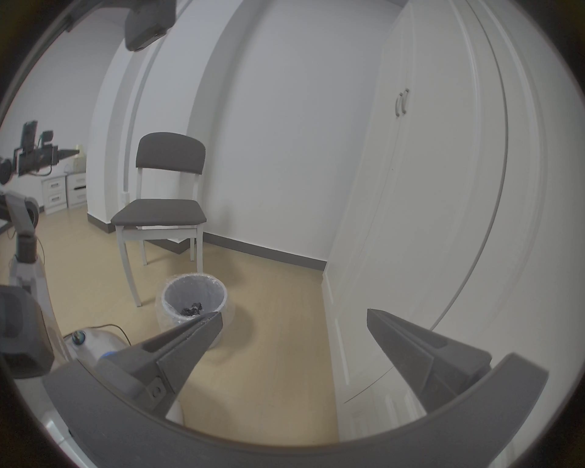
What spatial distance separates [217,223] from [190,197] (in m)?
0.303

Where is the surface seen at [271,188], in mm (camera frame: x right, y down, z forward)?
(-154, -330, 1108)

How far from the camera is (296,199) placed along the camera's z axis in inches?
44.20

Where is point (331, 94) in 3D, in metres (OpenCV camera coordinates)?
(0.275, -0.975, 0.863)

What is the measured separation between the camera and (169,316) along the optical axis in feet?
1.199

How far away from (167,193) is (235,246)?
66.3cm

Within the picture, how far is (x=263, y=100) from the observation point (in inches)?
35.57

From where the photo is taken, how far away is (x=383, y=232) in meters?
0.459

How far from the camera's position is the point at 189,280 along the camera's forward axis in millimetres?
538

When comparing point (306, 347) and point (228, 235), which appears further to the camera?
point (228, 235)

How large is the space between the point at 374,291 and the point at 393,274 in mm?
97

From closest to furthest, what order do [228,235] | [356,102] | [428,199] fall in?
1. [428,199]
2. [356,102]
3. [228,235]

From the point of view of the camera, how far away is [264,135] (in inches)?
38.95

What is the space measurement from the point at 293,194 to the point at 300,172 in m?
0.163

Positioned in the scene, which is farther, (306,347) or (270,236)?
(270,236)

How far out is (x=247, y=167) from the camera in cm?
106.8

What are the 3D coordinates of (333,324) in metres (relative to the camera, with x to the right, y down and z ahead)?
(0.189, 0.412, 0.653)

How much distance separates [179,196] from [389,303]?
120.4cm

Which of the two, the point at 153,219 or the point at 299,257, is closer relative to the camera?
the point at 153,219

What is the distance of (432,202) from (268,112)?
1.131 m

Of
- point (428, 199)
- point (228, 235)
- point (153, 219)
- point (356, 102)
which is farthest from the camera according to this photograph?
point (228, 235)

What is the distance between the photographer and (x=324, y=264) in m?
1.275

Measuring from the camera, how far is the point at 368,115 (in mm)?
885
